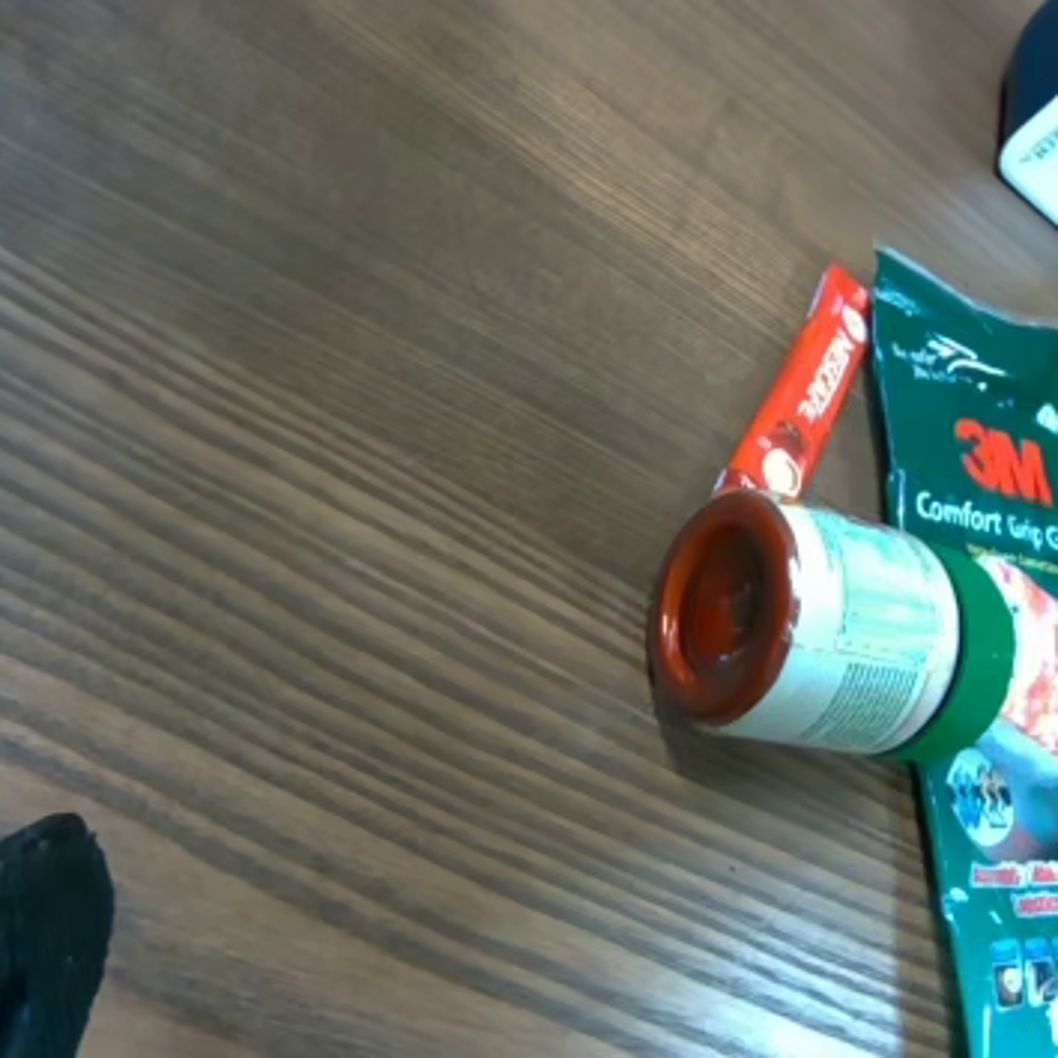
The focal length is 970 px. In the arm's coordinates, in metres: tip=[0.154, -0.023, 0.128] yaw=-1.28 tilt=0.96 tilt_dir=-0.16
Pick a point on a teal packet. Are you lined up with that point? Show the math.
Teal packet: pixel (1032, 802)
Where the gripper would land if lowered vertically: (259, 882)
Offset right in the image ≈ 0.254 m
Offset up in the image ≈ 0.029 m
Image right, in the arm's axes = (cos(yaw), sin(yaw)) = (cos(-1.28), sin(-1.28)) = (0.287, -0.958)
Image up, in the arm's axes = (-sin(yaw), cos(yaw)) = (0.958, 0.287)
Move = offset right × image right + offset up × image up = 0.254 × (0.287, -0.958) + 0.029 × (0.958, 0.287) = (0.101, -0.235) m
New position = tip + move = (0.154, -0.023) + (0.101, -0.235) = (0.255, -0.258) m
Length of the move = √(0.101² + (-0.235)²) = 0.256 m
Lined up (within 0.02 m)? 0.256 ≥ 0.02, so no
